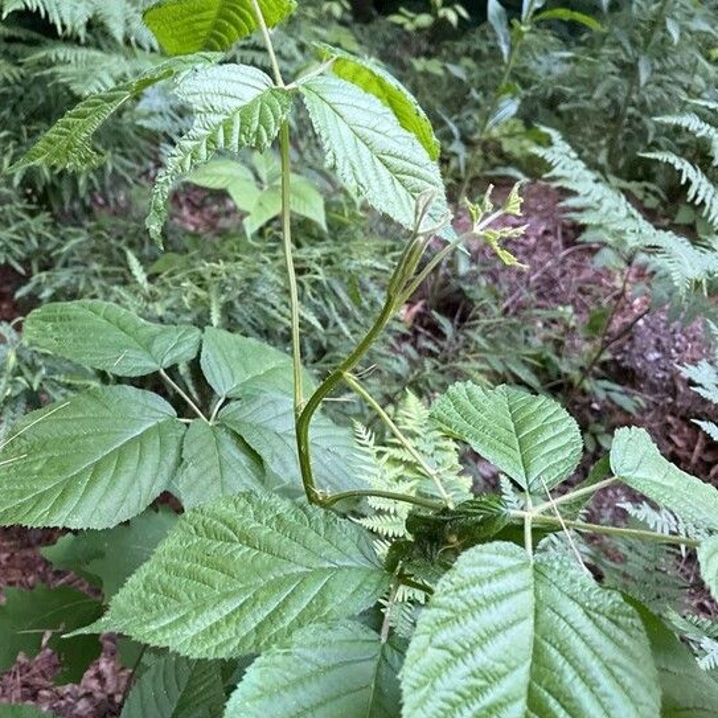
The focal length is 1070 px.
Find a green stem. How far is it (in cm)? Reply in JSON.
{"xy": [608, 529], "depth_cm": 35.4}
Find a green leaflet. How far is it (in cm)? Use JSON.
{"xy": [247, 578], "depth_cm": 36.2}
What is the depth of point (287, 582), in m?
0.36
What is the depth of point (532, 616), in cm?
32.6
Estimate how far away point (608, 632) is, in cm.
32.6
